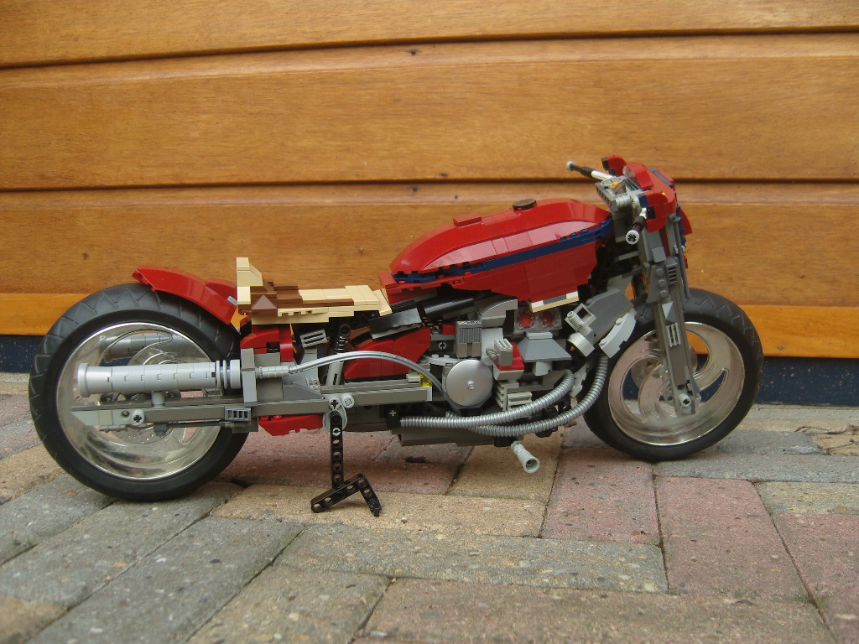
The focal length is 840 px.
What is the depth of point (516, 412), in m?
0.556
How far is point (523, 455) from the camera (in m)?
0.551
